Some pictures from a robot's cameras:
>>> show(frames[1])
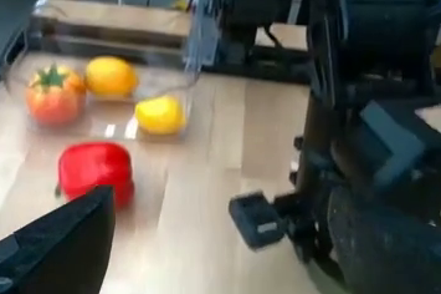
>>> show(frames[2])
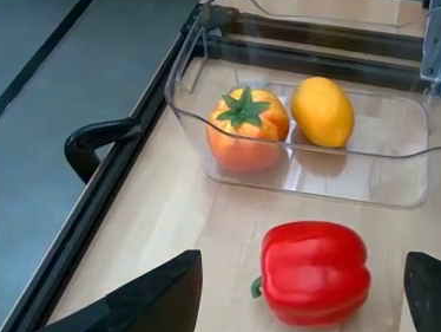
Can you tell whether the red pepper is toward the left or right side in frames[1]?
left
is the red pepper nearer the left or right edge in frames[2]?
right
